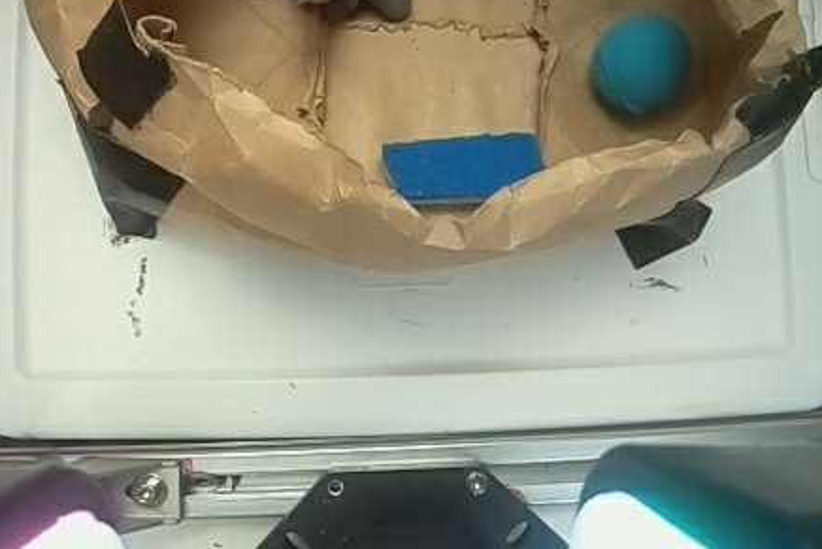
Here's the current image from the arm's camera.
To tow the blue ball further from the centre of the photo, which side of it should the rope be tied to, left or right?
Right
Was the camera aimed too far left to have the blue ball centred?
Yes
